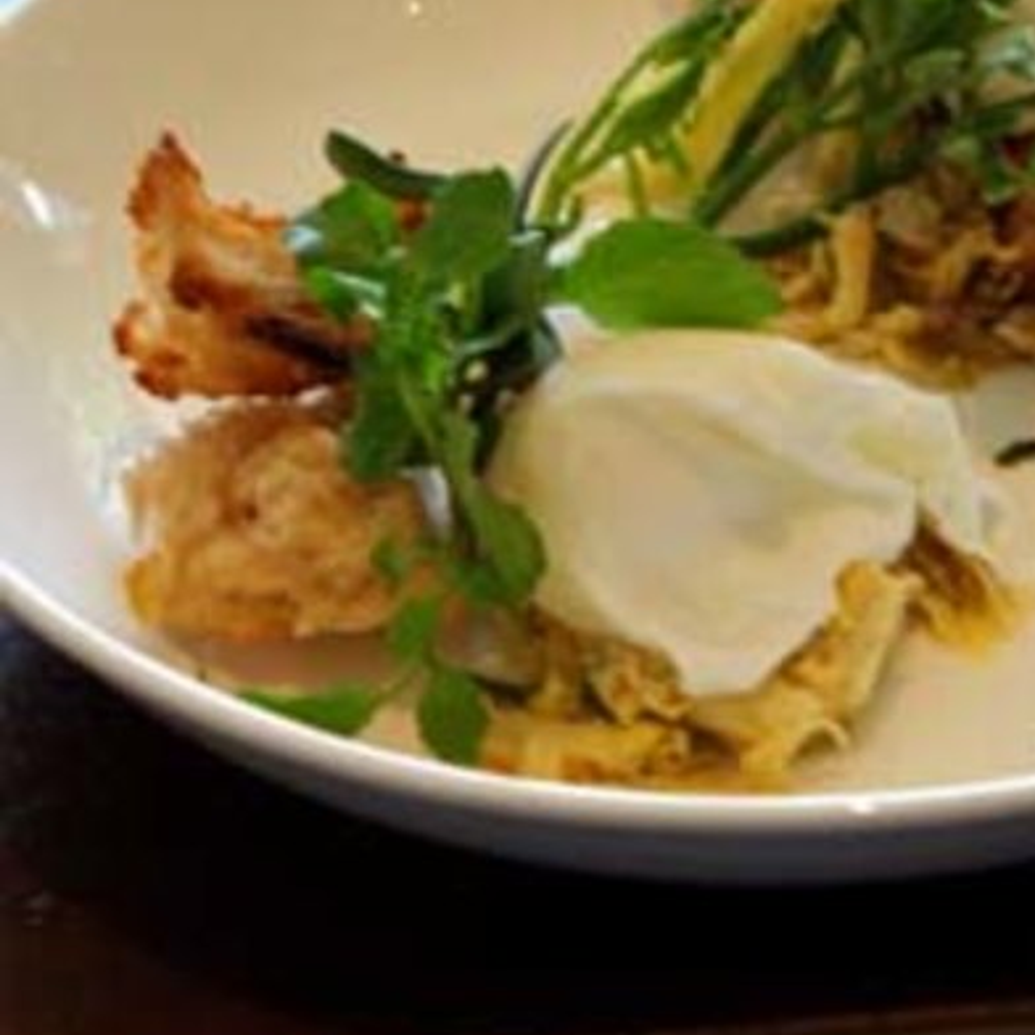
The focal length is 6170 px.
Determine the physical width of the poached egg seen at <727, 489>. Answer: The poached egg seen at <727, 489> has a width of 6.7 cm.
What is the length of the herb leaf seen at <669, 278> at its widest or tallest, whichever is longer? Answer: Based on the photo, the length of the herb leaf seen at <669, 278> is estimated at 3.0 cm.
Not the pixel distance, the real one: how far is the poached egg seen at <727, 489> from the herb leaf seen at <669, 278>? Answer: The distance of the poached egg seen at <727, 489> from the herb leaf seen at <669, 278> is about 3.0 cm.
